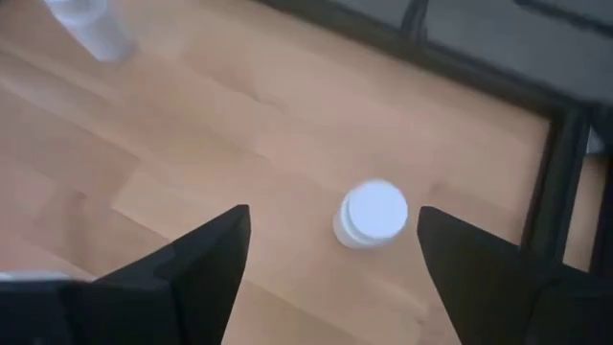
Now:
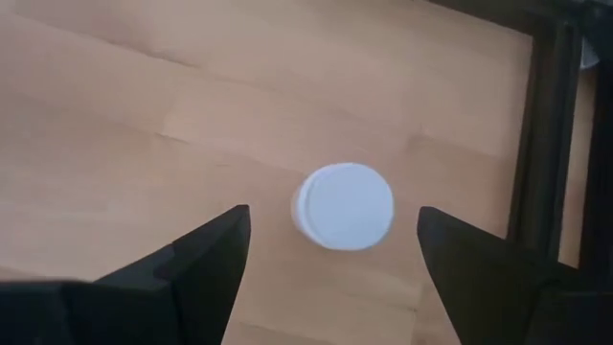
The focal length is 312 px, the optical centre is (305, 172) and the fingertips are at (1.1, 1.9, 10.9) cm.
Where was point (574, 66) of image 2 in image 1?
[580, 147]
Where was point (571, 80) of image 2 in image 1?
[577, 158]
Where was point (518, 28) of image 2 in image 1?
[537, 114]
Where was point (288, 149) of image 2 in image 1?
[339, 178]
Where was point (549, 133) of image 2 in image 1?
[554, 198]
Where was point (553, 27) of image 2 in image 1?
[564, 115]
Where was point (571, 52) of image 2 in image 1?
[578, 135]
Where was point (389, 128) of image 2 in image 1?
[420, 175]
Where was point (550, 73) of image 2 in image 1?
[559, 151]
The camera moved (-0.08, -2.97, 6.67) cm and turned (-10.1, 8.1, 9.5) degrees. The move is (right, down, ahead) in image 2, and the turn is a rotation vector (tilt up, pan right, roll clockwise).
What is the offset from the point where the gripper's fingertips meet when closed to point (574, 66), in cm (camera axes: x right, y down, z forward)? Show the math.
Match in image 1: (580, 147)
Lens distortion: small
Without the rotation = (580, 147) rotated by (10.1, -8.1, -9.5) degrees = (508, 57)
Disparity in x = 508 - 574 = -66 px
Pixels from centre = 508 - 305 = 203 px
Depth = (focal length * move right - pixels from centre * move ahead) / disparity = (312 * (-0.08) - 203 * 6.67) / (-66) = (-24.96 - 1354.01) / (-66) = -1378.97 / (-66) = 20.9 cm
Right of the camera ~ 18.2 cm
Down from the camera ~ -7.2 cm
From the fingertips = (right, down, depth) - fingertips = (18.2, -7.2, 20.9) - (1.1, 1.9, 10.9) = (17.1, -9.1, 10.0) cm
Between the fingers? no
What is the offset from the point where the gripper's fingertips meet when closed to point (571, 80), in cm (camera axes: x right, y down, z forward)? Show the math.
Match in image 1: (577, 158)
Lens distortion: small
Without the rotation = (577, 158) rotated by (10.1, -8.1, -9.5) degrees = (505, 68)
Disparity in x = 505 - 571 = -66 px
Pixels from centre = 505 - 305 = 200 px
Depth = (focal length * move right - pixels from centre * move ahead) / disparity = (312 * (-0.08) - 200 * 6.67) / (-66) = (-24.96 - 1334) / (-66) = -1358.96 / (-66) = 20.6 cm
Right of the camera ~ 17.8 cm
Down from the camera ~ -6.2 cm
From the fingertips = (right, down, depth) - fingertips = (17.8, -6.2, 20.6) - (1.1, 1.9, 10.9) = (16.7, -8.1, 9.7) cm
Between the fingers? no
